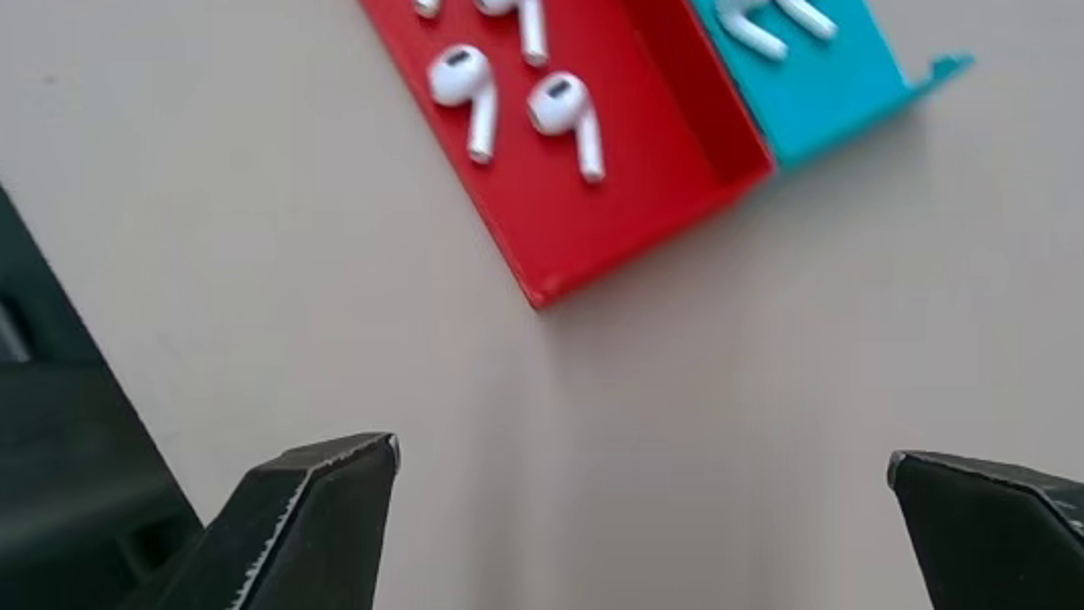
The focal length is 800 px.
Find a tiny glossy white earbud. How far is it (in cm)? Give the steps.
Pixel: (460, 75)
Endpoints: (454, 47), (479, 162)
Size in the image = √((479 − 454)² + (162 − 47)²) = 118 px
Actual size ≈ 3.2 cm
Distance from the camera = focal length × actual size / size in the image = 800 × 3.2 / 118 = 21.7 cm
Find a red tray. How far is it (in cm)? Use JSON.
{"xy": [679, 136], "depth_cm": 23.3}
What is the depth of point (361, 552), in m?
0.086
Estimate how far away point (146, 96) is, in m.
0.216
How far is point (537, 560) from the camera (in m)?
0.225
